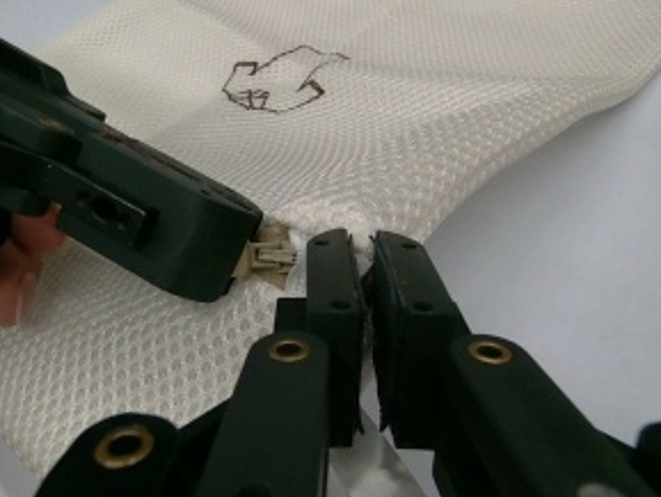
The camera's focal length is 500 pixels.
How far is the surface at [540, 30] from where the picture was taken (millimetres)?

281mm.

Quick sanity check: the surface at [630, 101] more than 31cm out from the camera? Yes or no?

No.

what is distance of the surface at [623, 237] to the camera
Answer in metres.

0.19m.

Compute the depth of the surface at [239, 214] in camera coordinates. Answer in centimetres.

10cm.

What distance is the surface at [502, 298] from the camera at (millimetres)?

177mm.

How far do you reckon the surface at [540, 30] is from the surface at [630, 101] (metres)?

0.07m.

